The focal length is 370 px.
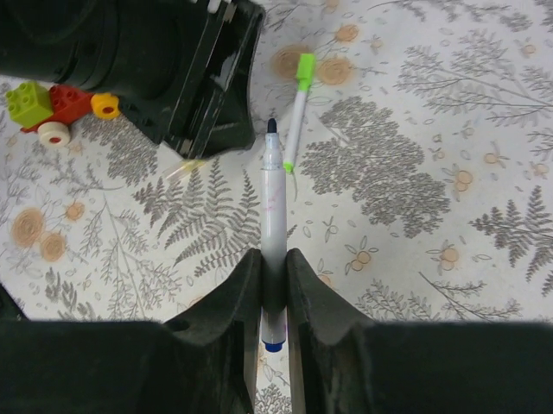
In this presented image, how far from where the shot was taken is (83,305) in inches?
13.00

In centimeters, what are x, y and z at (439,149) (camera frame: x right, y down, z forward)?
(12.6, -4.4, 28.9)

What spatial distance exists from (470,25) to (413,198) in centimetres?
15.8

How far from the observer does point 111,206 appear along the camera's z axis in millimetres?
350

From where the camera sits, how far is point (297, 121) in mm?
317

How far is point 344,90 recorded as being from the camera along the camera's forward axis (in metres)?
0.322

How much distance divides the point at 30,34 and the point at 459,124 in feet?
0.918

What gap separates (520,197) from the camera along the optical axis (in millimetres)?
266

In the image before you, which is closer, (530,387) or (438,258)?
(530,387)

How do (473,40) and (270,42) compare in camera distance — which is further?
(270,42)

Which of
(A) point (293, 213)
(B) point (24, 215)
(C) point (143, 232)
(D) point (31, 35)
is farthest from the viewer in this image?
(B) point (24, 215)

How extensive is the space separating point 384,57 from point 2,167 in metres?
0.406

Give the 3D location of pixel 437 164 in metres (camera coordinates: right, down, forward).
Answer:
(0.124, -0.033, 0.287)

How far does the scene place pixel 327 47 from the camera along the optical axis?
0.337 metres

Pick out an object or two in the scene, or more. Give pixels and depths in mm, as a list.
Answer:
- white-barrelled pen (275, 190): 129 mm

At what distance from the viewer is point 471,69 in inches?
11.80

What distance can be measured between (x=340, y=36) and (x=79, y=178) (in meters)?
0.284

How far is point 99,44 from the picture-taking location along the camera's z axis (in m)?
0.175
